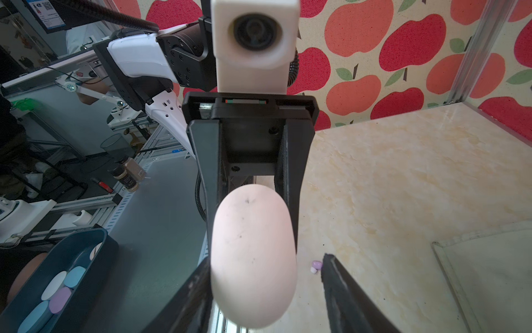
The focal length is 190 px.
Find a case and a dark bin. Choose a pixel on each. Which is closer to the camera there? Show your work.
Case: pixel (253, 260), depth ≈ 7.6 cm
Dark bin: pixel (95, 239), depth ≈ 53.1 cm
Comparison: 7.6 < 53.1
Closer to the camera: case
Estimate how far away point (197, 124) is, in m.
0.118
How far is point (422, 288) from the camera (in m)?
0.325
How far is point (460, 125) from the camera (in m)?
0.555
